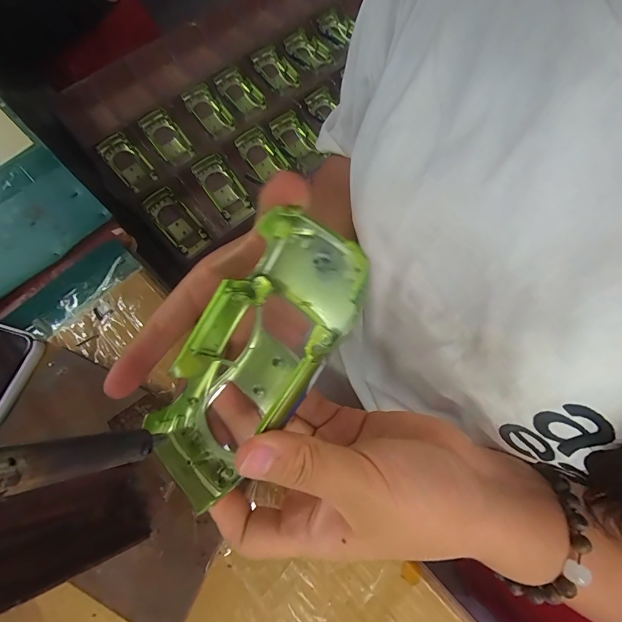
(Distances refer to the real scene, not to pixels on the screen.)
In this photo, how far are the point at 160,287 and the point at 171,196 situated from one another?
1.139 feet

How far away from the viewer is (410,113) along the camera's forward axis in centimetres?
20.0

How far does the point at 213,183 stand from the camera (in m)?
0.57

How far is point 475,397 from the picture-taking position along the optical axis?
0.627 feet

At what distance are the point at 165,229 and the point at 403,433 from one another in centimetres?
48.6

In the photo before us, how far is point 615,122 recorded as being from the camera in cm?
13.1

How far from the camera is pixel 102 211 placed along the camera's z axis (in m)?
0.28

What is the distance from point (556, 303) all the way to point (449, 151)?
0.09 meters

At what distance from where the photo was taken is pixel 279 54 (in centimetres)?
66.7

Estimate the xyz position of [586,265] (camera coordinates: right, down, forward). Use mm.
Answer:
(114, -19, 145)

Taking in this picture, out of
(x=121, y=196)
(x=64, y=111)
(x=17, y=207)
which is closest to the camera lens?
(x=17, y=207)

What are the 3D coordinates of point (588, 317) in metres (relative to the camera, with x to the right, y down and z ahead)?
(0.114, 0.003, 0.145)

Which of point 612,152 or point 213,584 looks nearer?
point 612,152

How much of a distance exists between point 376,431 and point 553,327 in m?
0.10

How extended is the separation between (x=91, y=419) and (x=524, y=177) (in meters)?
0.27

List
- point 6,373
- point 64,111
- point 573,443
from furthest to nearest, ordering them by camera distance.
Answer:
point 64,111 → point 6,373 → point 573,443

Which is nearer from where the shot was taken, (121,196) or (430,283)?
(430,283)

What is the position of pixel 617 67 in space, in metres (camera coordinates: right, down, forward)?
(0.111, -0.088, 0.127)

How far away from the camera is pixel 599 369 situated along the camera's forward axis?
14.4 cm

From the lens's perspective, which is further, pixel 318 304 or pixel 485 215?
pixel 485 215

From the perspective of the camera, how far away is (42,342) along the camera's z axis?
0.771 feet

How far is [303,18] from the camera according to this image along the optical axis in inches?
29.03

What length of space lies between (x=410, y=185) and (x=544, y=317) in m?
0.10
